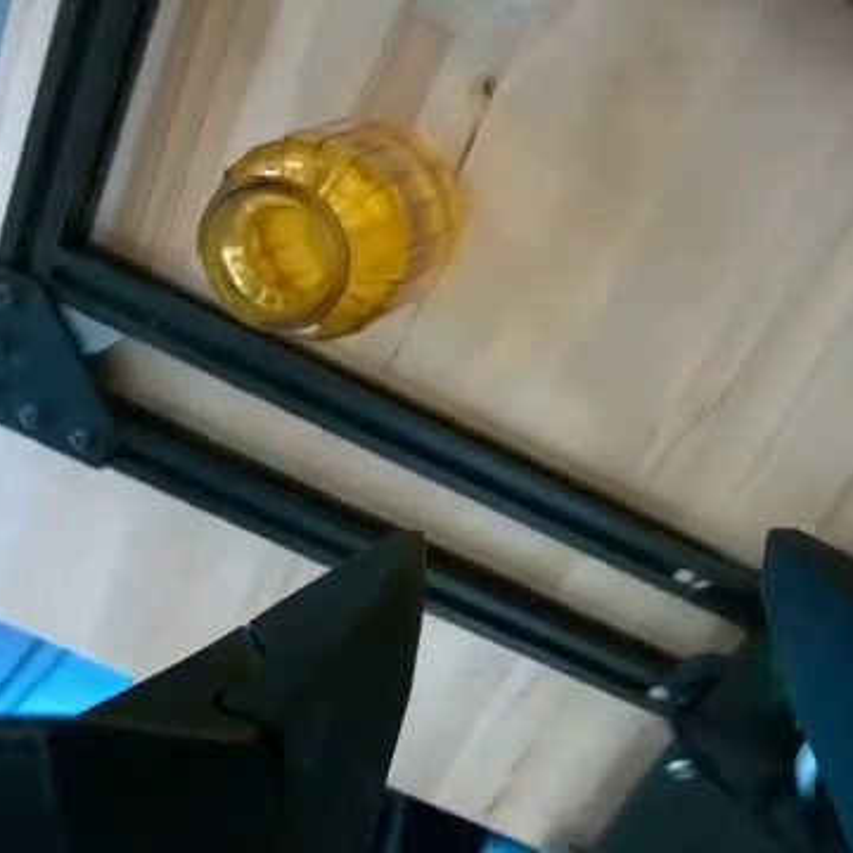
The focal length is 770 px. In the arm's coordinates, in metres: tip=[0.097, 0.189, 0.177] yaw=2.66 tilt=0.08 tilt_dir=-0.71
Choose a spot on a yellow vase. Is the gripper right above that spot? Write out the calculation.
Yellow vase: pixel (332, 214)
Where the gripper would land: (605, 319)
Error right in the image: about -0.067 m
Error up in the image: about 0.043 m
Image right, in the arm's axes = (cos(yaw), sin(yaw)) = (cos(2.66), sin(2.66)) = (-0.886, 0.463)
Image up, in the arm's axes = (-sin(yaw), cos(yaw)) = (-0.463, -0.886)
Move = error right * image right + error up * image up = -0.067 * (-0.886, 0.463) + 0.043 * (-0.463, -0.886) = (0.039, -0.069) m
New position = tip + move = (0.097, 0.189) + (0.039, -0.069) = (0.136, 0.120) m
Distance to move = sqrt(0.039^2 + (-0.069)^2) = 0.079 m
Lined up (within 0.02 m)? 0.079 >= 0.02, so no
